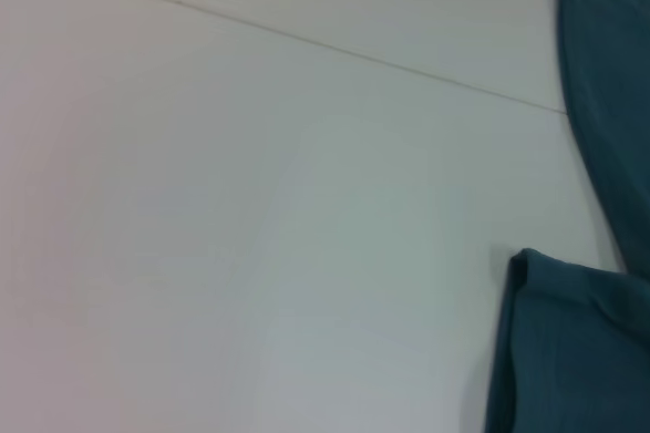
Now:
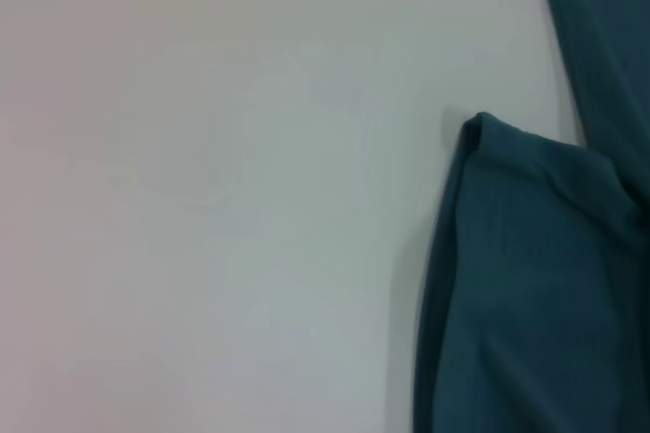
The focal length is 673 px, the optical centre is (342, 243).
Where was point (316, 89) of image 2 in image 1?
[373, 240]
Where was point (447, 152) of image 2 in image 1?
[497, 286]
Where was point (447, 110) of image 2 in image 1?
[493, 247]
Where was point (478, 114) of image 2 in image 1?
[523, 250]
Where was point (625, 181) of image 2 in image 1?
out of view
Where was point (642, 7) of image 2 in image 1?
out of view
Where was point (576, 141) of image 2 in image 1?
[616, 267]
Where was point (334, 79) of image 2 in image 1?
[389, 229]
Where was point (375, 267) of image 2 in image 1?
[442, 403]
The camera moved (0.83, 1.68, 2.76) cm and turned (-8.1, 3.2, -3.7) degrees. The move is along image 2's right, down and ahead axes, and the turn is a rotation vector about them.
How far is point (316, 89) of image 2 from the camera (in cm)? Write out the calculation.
Same point in image 1: (373, 240)
Lens distortion: small
Corrected for the turn = (373, 240) rotated by (8.1, -3.2, 3.7) degrees = (339, 145)
Parallax in y = 145 - 89 = 56 px
Pixels from centre = 145 - 243 = -98 px
Depth = (focal length * move down - pixels from centre * move ahead) / parallax = (673 * 1.68 - (-98) * 2.76) / 56 = (1130.64 - (-270.48)) / 56 = 1401.12 / 56 = 25.0 cm
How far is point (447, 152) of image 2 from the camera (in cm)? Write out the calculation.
Same point in image 1: (497, 286)
Lens distortion: small
Corrected for the turn = (497, 286) rotated by (8.1, -3.2, 3.7) degrees = (458, 199)
Parallax in y = 199 - 152 = 47 px
Pixels from centre = 199 - 243 = -44 px
Depth = (focal length * move down - pixels from centre * move ahead) / parallax = (673 * 1.68 - (-44) * 2.76) / 47 = (1130.64 - (-121.44)) / 47 = 1252.08 / 47 = 26.6 cm
